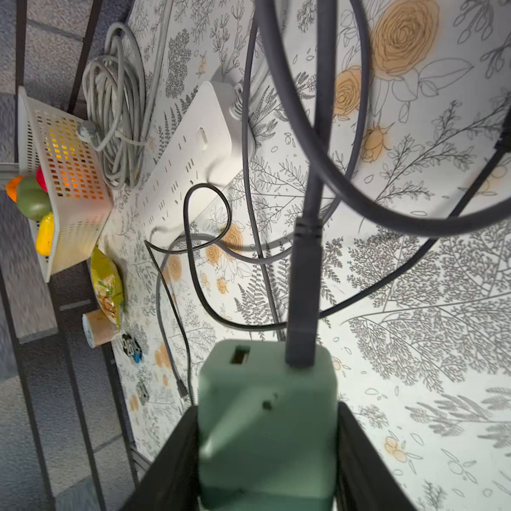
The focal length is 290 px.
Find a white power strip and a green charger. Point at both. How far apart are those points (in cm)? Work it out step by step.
White power strip: pixel (203, 153), depth ≈ 27.6 cm
Green charger: pixel (268, 407), depth ≈ 7.9 cm
Offset in the image plane ≈ 14.5 cm
Depth offset = 27.6 − 7.9 = 19.7 cm
Distance = √(offset in the image plane² + depth offset²) = √(14.5² + 19.7²) = 24.5 cm
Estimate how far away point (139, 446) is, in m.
0.73
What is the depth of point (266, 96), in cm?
24.7
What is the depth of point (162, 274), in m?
0.46
